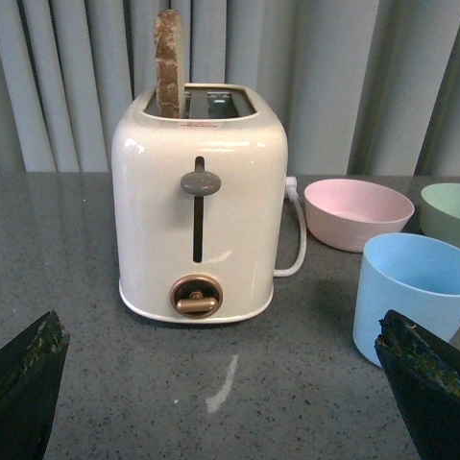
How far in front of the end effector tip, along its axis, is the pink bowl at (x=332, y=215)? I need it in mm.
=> The approach-axis offset between the TCP and the pink bowl at (x=332, y=215) is 280 mm.
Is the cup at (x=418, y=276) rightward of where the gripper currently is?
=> yes
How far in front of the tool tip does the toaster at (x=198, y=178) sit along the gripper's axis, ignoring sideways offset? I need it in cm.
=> To be level with the toaster at (x=198, y=178), the gripper must still advance 14.2 cm.
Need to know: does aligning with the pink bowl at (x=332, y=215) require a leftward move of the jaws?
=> no
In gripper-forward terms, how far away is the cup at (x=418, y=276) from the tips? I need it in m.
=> Counting only the direction the gripper points, the cup at (x=418, y=276) is ahead of the jaw tips by 0.162 m.
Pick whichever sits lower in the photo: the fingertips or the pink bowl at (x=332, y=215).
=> In the photo, the fingertips appear lower than the pink bowl at (x=332, y=215).
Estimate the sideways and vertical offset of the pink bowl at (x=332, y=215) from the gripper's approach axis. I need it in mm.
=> To line the gripper up with the pink bowl at (x=332, y=215) in its own frame, it should move 151 mm right and 112 mm down.
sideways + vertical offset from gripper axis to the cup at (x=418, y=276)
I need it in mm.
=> To line the gripper up with the cup at (x=418, y=276) in its own frame, it should move 176 mm right and 105 mm down.
